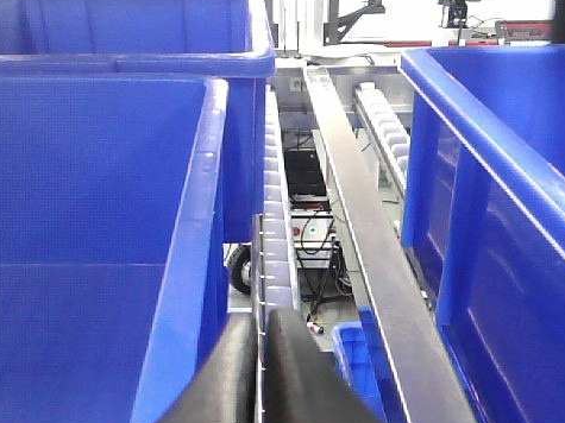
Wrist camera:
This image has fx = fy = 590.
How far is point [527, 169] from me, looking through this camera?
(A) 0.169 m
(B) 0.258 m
(B) 0.258 m
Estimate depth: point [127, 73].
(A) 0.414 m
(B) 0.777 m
(A) 0.414 m
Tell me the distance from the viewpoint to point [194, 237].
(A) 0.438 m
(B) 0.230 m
(B) 0.230 m
